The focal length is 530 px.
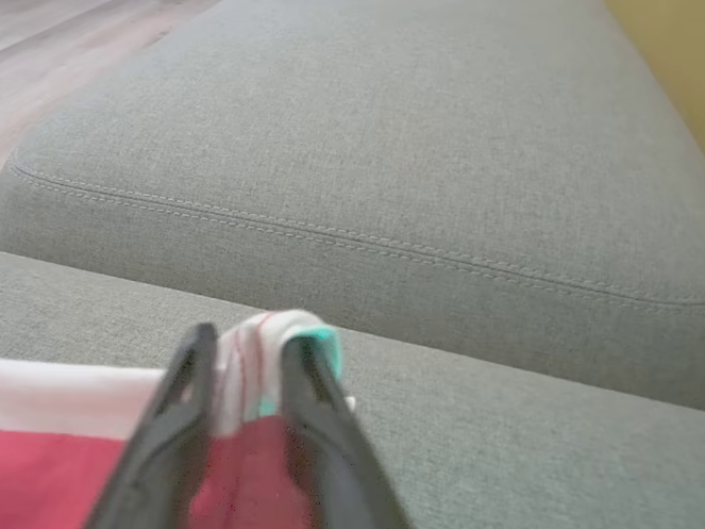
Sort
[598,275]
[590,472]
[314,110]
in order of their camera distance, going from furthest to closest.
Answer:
[314,110]
[598,275]
[590,472]

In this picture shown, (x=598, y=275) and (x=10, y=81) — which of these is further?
(x=10, y=81)

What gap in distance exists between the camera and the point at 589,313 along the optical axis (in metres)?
0.33

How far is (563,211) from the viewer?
0.35 meters

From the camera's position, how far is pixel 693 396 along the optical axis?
339 mm

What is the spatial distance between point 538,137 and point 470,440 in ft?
0.94

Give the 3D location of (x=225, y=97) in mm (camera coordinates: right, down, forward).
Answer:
(-100, -133, 411)

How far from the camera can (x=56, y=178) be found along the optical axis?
35.4 centimetres

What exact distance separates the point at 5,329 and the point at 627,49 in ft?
2.24

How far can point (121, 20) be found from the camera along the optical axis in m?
1.83

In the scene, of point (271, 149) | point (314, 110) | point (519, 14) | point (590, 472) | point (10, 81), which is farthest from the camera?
point (10, 81)

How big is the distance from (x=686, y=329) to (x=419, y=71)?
0.27m

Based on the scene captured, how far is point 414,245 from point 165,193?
16.9 centimetres

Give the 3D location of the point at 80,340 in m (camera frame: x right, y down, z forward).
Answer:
(-0.106, 0.029, 0.188)

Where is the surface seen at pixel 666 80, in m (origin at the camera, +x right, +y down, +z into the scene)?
(0.340, -0.202, 0.664)

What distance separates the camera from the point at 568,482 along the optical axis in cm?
17.3

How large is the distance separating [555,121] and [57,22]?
1.99 m

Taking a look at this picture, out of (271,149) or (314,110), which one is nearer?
(271,149)

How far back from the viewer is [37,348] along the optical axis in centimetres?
18.0

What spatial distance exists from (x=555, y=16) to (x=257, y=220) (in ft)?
1.71

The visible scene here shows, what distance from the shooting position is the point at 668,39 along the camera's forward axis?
0.69m

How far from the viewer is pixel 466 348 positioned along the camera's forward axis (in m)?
0.33
